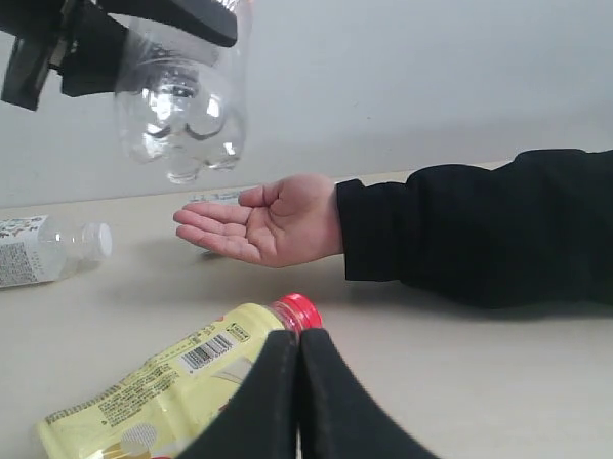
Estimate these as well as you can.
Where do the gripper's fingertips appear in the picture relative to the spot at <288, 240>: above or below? below
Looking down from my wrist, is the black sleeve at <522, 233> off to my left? no
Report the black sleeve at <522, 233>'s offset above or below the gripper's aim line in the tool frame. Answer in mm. 54 down
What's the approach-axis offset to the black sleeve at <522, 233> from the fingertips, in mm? 227
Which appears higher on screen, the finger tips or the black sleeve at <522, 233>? the black sleeve at <522, 233>
